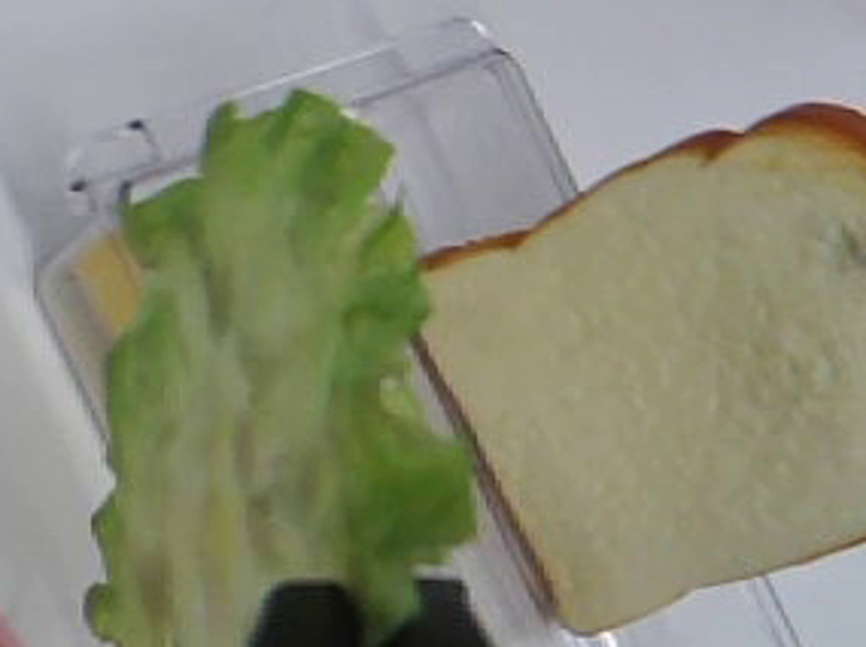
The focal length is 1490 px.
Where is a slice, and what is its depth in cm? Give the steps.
Location: (752, 353)
Opposite edges: (643, 161), (821, 554)
Size in the image = sqrt((821 - 643)**2 + (554 - 161)**2) = 431 px
Actual size ~ 10.0 cm
Distance from the camera = focal length * actual size / size in the image = 1490 * 10.0 / 431 = 34.6 cm
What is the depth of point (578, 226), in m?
0.364
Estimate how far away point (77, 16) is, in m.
0.371
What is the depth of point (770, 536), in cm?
35.6
